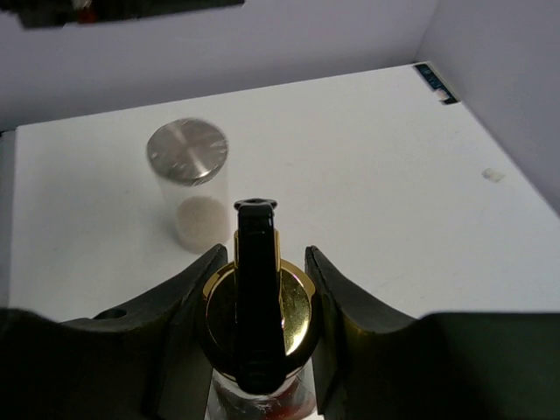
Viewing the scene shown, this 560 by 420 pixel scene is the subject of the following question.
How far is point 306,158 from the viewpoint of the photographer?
1.630 ft

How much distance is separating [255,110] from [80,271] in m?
0.33

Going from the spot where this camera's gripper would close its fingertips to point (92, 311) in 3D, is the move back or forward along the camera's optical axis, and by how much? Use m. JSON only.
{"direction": "forward", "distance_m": 0.212}

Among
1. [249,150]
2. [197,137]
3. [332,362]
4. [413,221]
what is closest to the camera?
[332,362]

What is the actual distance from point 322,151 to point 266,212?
44.0 cm

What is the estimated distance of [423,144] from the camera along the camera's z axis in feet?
1.75

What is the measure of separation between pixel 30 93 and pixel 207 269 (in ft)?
1.74

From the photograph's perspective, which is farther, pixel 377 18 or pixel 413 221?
pixel 377 18

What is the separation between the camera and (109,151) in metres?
0.47

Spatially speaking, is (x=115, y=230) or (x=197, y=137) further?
(x=115, y=230)

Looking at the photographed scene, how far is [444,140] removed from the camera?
1.778 ft

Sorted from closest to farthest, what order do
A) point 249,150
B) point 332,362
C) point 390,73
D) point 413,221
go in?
point 332,362 < point 413,221 < point 249,150 < point 390,73

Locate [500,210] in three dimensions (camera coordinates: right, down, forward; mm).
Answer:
(310, -7, 479)

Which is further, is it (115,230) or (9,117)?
(9,117)

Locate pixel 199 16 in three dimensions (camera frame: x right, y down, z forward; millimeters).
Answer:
(-114, -278, 474)

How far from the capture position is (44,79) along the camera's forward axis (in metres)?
0.47

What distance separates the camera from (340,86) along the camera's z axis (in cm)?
58.7

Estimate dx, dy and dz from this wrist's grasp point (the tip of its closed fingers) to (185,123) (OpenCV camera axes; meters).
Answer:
(-0.078, -0.098, 0.155)

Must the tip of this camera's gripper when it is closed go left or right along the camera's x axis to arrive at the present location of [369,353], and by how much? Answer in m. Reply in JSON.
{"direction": "right", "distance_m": 0.019}

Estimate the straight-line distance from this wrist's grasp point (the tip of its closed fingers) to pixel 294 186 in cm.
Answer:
32.5

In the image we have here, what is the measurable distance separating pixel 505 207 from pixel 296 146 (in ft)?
1.02

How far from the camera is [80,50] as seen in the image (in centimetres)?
45.8

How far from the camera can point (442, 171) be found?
50.8 cm

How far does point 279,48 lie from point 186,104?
0.18m

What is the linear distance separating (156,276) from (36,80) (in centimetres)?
33.4

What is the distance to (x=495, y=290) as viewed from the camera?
0.42 metres

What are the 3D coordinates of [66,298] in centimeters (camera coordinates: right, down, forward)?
(-23.1, 9.0, 36.6)
